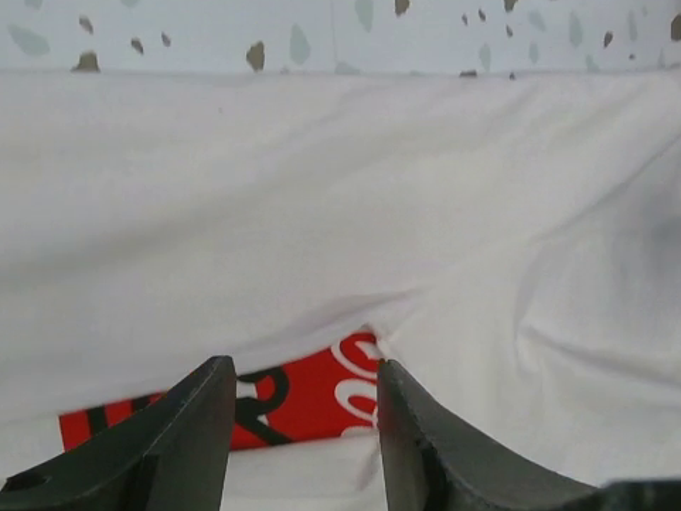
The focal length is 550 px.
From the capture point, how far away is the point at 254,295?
248 millimetres

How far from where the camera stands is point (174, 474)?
86mm

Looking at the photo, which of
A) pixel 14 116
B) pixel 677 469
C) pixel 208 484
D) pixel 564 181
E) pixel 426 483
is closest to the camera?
pixel 426 483

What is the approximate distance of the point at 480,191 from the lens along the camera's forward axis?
30.1cm

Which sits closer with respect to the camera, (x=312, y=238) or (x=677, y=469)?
(x=312, y=238)

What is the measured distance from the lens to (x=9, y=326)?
207 millimetres

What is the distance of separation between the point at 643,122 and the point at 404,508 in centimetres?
34.4

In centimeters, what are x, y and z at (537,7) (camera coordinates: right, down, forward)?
(11.0, -13.9, 31.3)

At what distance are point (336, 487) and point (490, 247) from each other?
151 millimetres

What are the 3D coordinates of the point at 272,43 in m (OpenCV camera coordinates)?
(-0.030, -0.094, 0.248)

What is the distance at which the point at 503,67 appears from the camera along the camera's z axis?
305mm

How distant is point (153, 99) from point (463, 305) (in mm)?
184

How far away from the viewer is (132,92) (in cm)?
22.3

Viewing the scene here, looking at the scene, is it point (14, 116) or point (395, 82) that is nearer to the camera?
point (14, 116)

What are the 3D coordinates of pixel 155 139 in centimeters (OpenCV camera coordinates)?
(-7.6, -4.8, 22.7)

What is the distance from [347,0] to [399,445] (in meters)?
0.226

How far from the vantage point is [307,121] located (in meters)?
0.256

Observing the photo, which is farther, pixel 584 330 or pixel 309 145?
pixel 584 330

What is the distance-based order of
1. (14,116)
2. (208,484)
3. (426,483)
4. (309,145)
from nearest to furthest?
1. (426,483)
2. (208,484)
3. (14,116)
4. (309,145)

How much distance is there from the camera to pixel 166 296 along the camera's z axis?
0.759 ft

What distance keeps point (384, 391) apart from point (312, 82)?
174 millimetres

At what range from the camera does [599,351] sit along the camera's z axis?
13.66 inches

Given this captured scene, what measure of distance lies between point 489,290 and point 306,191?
0.120 metres
